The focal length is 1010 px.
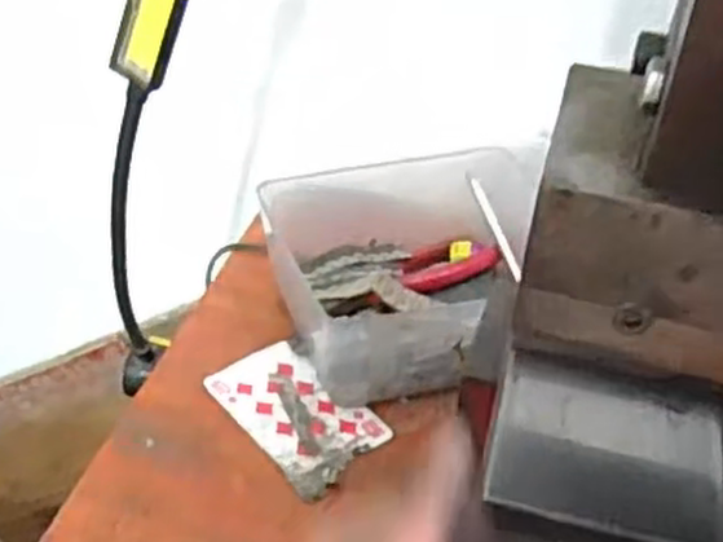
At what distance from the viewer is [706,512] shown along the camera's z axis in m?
0.32

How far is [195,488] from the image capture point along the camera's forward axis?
0.46m

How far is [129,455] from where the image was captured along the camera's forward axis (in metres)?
0.47

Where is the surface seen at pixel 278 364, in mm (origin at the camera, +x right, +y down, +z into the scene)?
(-43, 49, 529)

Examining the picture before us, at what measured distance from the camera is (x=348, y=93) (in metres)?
0.65

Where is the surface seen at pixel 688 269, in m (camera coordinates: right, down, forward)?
(0.087, 0.000, 0.271)

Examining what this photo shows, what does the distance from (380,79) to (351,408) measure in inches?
9.26

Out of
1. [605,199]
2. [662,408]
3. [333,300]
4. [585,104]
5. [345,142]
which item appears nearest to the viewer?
[605,199]

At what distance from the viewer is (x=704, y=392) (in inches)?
14.35

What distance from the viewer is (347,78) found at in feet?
2.12

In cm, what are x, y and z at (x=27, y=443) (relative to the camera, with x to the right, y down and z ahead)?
(-29.8, 15.4, 89.5)

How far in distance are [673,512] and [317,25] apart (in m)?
0.40

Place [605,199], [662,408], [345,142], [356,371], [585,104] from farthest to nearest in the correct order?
[345,142], [356,371], [662,408], [585,104], [605,199]

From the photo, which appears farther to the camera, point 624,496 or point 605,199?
point 624,496

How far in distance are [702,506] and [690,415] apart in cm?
3.9

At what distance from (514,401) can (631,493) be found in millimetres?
49

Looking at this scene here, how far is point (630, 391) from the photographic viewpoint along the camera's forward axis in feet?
1.19

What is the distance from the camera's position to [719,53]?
0.797 feet

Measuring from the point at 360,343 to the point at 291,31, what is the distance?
0.24 metres

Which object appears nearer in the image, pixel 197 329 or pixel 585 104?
pixel 585 104

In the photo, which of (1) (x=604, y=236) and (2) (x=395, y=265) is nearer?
(1) (x=604, y=236)

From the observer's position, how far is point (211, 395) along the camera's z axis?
1.669 ft

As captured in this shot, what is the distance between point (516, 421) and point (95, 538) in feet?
0.64
